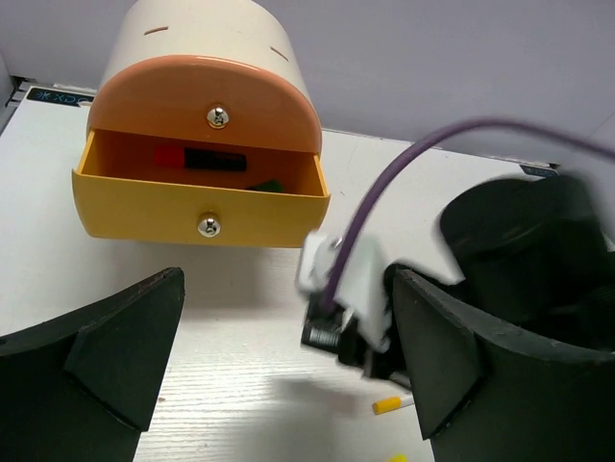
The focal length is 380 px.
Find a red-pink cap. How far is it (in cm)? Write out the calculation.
Pixel: (169, 156)
Edges: (155, 156), (184, 156)
Span in the image = 184 − 155 = 29 px
True span ≈ 3.1 cm
Depth = focal length × true span ÷ span in the image = 380 × 3.1 ÷ 29 = 40.6 cm
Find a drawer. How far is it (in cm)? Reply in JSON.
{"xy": [145, 206], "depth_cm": 32.8}
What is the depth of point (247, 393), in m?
0.40
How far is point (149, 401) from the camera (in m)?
0.12
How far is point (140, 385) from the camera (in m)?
0.11
